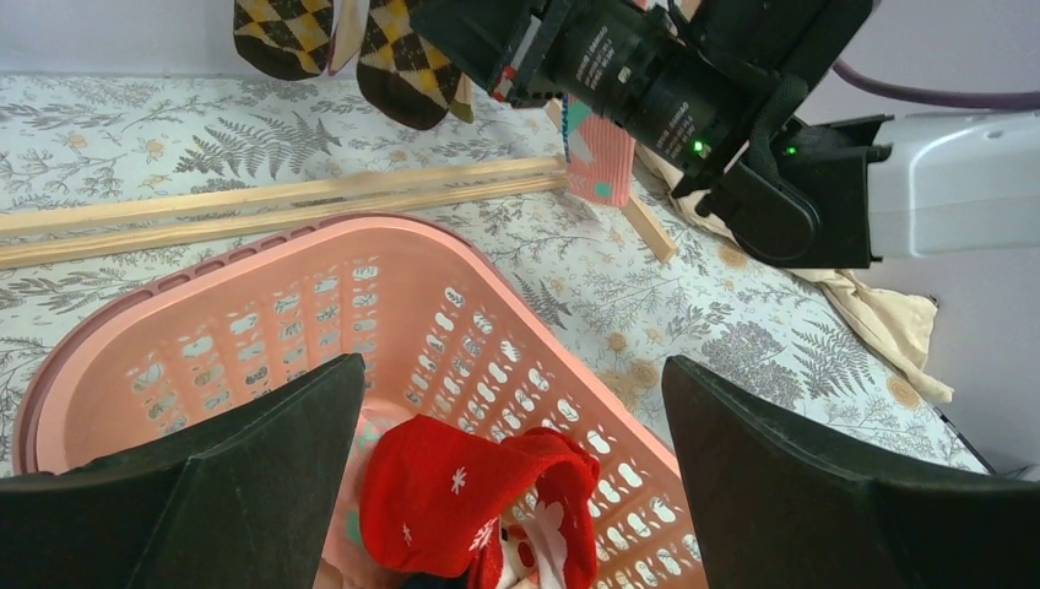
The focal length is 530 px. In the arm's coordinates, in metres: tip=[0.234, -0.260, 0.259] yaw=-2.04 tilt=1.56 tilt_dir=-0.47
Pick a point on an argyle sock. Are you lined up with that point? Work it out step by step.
Argyle sock: pixel (283, 27)
Spot straight below the gripper: (436, 508)
Offset right in the picture: about -0.169 m
Offset up in the picture: about 0.366 m
Picture right, in the arm's axes = (cos(yaw), sin(yaw)) = (cos(-2.04), sin(-2.04)) = (-0.452, -0.892)
Picture up, in the arm's axes = (-sin(yaw), cos(yaw)) = (0.892, -0.452)
Move = offset right * picture right + offset up * picture up = -0.169 * (-0.452, -0.892) + 0.366 * (0.892, -0.452) = (0.403, -0.015) m
New position = tip + move = (0.234, -0.260) + (0.403, -0.015) = (0.637, -0.275) m
Distance to move = sqrt(0.403^2 + (-0.015)^2) = 0.403 m
Lined up (within 0.02 m)? 0.403 >= 0.02, so no
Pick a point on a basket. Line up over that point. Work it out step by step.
Basket: pixel (373, 285)
Spot straight below the gripper: (436, 508)
Offset right in the picture: about -0.050 m
Offset up in the picture: about 0.112 m
Picture right, in the arm's axes = (cos(yaw), sin(yaw)) = (cos(-2.04), sin(-2.04)) = (-0.452, -0.892)
Picture up, in the arm's axes = (-sin(yaw), cos(yaw)) = (0.892, -0.452)
Move = offset right * picture right + offset up * picture up = -0.050 * (-0.452, -0.892) + 0.112 * (0.892, -0.452) = (0.123, -0.006) m
New position = tip + move = (0.234, -0.260) + (0.123, -0.006) = (0.357, -0.266) m
Distance to move = sqrt(0.123^2 + (-0.006)^2) = 0.123 m
Lined up before moving (within 0.02 m)? 0.123 >= 0.02, so no
